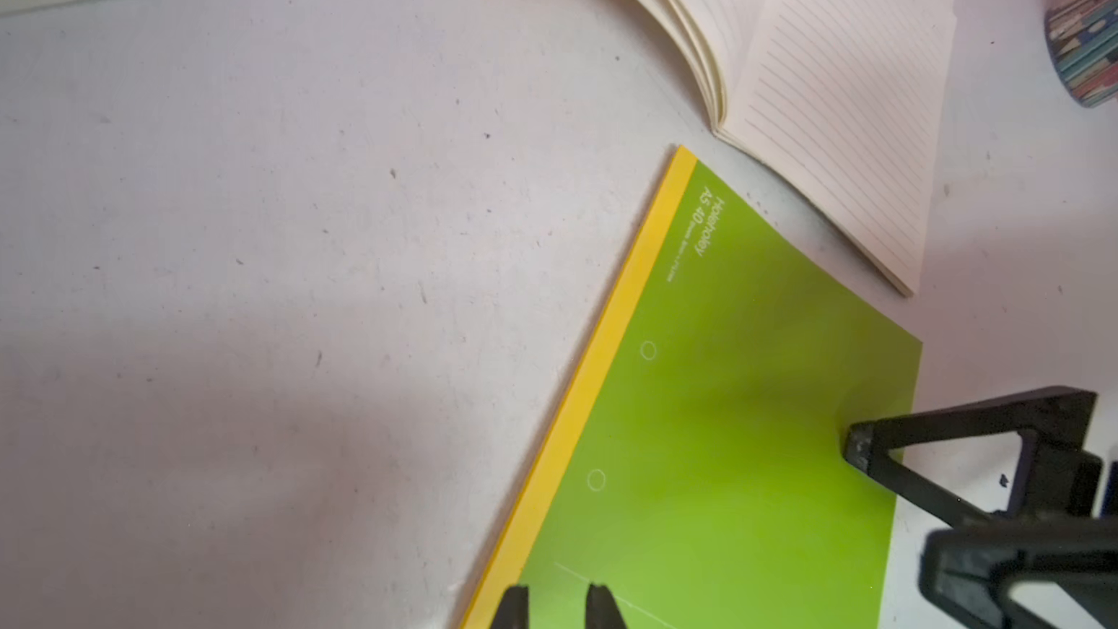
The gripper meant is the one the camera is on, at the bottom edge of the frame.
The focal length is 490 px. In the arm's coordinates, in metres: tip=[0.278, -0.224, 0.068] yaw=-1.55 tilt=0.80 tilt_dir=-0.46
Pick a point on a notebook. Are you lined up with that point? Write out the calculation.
Notebook: pixel (692, 499)
Going straight down, the gripper lands at: (474, 562)
Error right in the picture ≈ 0.081 m
Error up in the picture ≈ 0.014 m
Picture right, in the arm's axes = (cos(yaw), sin(yaw)) = (cos(-1.55), sin(-1.55)) = (0.021, -1.000)
Picture up, in the arm's axes = (-sin(yaw), cos(yaw)) = (1.000, 0.021)
Move = error right × picture right + error up × picture up = 0.081 × (0.021, -1.000) + 0.014 × (1.000, 0.021) = (0.016, -0.081) m
Target = tip + move = (0.278, -0.224) + (0.016, -0.081) = (0.294, -0.305) m
Distance to move = √(0.016² + (-0.081)²) = 0.083 m
Lined up (within 0.02 m)? 0.083 ≥ 0.02, so no
